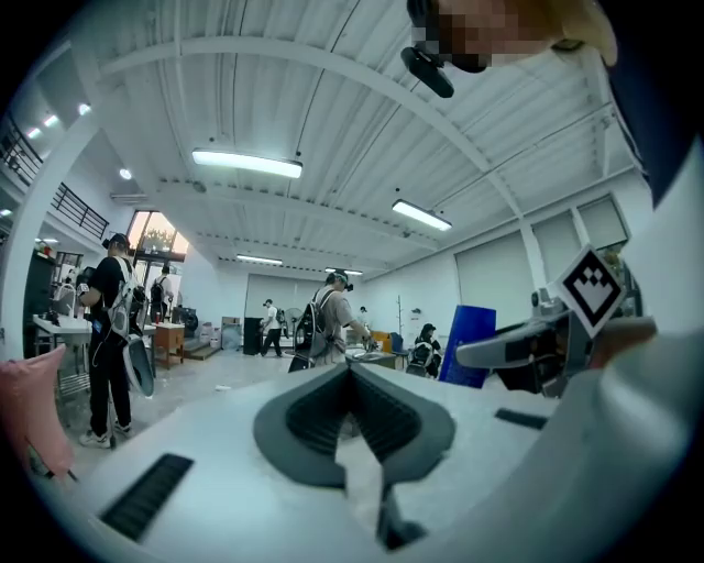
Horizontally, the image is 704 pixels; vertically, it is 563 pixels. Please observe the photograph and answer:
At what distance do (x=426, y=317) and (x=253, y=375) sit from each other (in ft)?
13.320

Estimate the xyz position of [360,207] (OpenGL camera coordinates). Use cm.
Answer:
(17.6, 122.6, -260.0)

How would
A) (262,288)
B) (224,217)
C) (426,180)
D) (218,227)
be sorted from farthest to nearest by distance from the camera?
(262,288) > (218,227) > (224,217) > (426,180)

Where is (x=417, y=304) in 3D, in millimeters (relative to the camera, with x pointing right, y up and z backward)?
(1860, -631, -4329)

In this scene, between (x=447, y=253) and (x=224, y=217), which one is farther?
(x=447, y=253)

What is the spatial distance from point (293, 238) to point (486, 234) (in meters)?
4.223

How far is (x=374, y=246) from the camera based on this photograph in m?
4.134

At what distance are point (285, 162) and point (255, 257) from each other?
318.6 cm

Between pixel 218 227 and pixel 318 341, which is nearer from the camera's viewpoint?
pixel 318 341

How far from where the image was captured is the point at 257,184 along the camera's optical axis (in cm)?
198.6

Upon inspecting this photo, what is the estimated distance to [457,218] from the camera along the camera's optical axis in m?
2.708

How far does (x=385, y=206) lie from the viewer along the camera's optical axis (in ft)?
8.367

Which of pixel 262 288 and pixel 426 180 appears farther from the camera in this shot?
pixel 262 288

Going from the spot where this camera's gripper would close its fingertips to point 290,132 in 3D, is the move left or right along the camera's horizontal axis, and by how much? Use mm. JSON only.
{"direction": "left", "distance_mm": 609}

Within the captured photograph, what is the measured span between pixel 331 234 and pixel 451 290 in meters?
3.010

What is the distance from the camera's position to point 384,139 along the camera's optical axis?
4.641 feet

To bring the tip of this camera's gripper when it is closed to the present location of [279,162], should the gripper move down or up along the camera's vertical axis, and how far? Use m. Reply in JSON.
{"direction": "up", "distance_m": 1.225}

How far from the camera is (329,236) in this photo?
362.1cm

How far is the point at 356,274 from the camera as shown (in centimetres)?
541.7

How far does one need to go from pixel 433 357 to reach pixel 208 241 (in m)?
5.338

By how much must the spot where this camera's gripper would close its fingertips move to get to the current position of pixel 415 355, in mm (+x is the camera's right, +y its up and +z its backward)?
(1046, -1148, -2317)

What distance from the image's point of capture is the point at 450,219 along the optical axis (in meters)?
2.760

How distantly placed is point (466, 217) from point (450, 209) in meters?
0.477

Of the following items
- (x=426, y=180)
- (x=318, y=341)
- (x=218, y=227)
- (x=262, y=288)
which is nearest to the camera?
(x=318, y=341)

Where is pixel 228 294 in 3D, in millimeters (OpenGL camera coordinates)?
(-3695, -398, -4384)

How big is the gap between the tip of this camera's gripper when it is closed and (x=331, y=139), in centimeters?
205.3

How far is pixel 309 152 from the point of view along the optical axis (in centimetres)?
158.0
